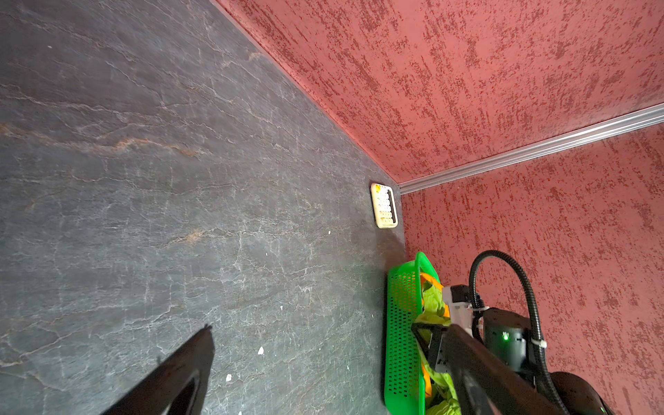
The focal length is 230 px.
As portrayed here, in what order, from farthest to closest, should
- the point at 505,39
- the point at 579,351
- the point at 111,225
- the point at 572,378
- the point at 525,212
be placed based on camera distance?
the point at 525,212, the point at 579,351, the point at 505,39, the point at 572,378, the point at 111,225

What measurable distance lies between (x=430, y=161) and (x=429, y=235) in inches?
10.19

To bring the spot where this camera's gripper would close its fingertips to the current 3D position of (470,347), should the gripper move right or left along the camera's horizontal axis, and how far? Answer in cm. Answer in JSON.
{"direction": "right", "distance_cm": 4.9}

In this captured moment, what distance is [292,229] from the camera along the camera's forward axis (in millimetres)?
411

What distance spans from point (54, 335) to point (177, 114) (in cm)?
23.2

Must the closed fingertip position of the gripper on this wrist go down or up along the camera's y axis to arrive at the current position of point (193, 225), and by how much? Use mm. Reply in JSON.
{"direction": "up", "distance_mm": 29}

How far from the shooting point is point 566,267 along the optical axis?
63.3 centimetres

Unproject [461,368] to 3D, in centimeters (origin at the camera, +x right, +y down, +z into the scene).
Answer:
(4.7, 5.4, 8.3)

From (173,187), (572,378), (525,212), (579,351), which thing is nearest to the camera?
(173,187)

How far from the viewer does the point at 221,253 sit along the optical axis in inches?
11.84

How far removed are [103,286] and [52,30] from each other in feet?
0.740

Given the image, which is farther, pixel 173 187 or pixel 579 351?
pixel 579 351

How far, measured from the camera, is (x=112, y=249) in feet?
0.716

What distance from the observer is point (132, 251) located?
22.9 cm

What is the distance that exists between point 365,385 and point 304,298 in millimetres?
250

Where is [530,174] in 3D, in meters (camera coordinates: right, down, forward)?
(0.641, -0.096, 0.743)

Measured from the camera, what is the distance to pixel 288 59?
1.621 ft

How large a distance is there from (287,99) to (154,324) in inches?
15.99

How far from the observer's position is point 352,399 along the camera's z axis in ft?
1.461

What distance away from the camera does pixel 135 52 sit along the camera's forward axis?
26.7cm

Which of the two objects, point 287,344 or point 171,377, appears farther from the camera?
point 287,344

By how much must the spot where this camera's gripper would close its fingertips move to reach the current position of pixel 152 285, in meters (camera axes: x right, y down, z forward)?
(-0.179, 0.024, 0.142)

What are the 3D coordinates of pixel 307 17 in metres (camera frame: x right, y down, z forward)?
(-0.040, -0.317, 0.420)

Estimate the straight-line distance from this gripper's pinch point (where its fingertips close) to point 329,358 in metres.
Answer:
0.382

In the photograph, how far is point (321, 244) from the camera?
46.6 centimetres

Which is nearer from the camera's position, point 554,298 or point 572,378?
point 572,378

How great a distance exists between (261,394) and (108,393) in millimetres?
167
